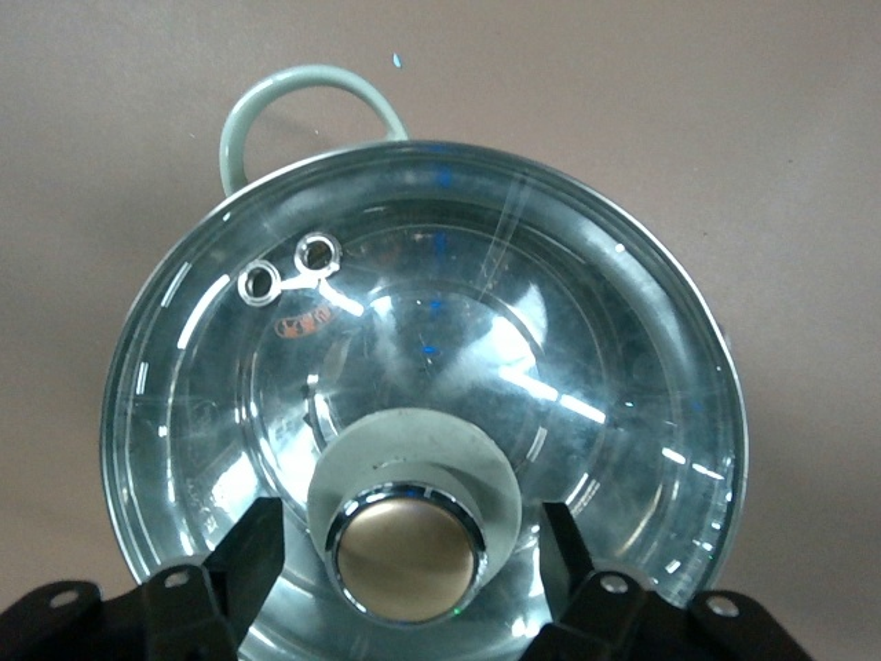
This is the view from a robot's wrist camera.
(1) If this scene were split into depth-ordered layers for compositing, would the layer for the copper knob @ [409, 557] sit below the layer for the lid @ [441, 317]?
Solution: no
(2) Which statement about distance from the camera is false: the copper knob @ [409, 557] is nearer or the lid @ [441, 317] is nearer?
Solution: the lid is nearer
